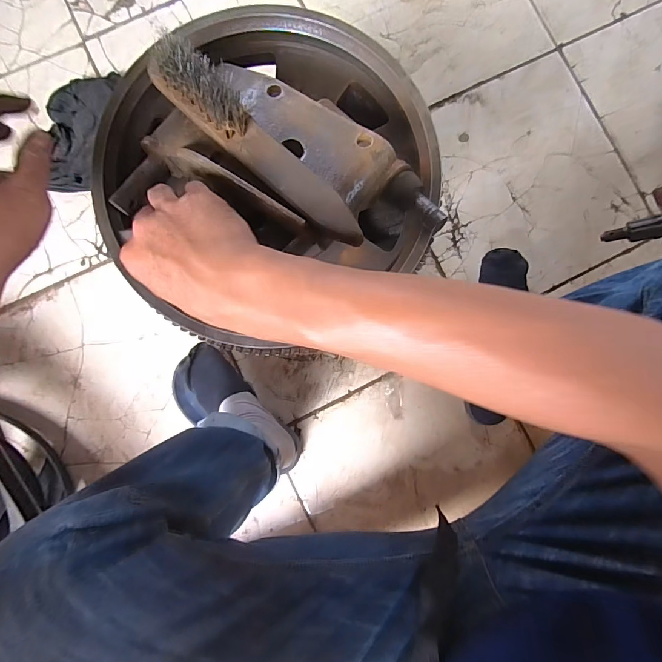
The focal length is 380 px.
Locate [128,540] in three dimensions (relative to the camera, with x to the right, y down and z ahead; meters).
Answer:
(-0.129, 0.133, 0.254)

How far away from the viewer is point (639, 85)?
67.8 centimetres

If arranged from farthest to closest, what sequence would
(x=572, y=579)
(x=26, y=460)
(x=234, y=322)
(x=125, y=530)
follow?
(x=26, y=460), (x=572, y=579), (x=125, y=530), (x=234, y=322)

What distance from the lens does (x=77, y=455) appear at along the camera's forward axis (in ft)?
2.210

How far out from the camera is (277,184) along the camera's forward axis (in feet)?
0.900

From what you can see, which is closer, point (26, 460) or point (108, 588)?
point (108, 588)

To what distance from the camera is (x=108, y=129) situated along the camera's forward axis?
0.343 m

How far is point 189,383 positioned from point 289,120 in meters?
0.465

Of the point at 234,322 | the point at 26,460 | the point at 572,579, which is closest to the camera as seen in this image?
the point at 234,322

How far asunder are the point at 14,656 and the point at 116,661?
0.148 feet

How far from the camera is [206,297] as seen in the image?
226 mm

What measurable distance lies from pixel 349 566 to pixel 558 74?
0.873 meters

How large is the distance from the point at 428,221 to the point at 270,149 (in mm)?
141

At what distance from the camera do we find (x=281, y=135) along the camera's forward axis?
1.010 ft

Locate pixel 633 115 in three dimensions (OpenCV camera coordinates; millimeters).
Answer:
(570, -407, 680)

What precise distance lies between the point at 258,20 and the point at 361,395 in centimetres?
53.2

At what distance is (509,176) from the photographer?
682mm

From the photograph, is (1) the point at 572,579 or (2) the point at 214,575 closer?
(2) the point at 214,575

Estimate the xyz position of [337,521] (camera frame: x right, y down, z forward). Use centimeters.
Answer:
(1.2, 32.2, 66.1)

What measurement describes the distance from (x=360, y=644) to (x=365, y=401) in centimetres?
39.3

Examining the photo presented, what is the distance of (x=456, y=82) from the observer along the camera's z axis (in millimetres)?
690

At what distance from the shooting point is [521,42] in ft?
2.245

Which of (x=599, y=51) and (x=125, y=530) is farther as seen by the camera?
(x=599, y=51)
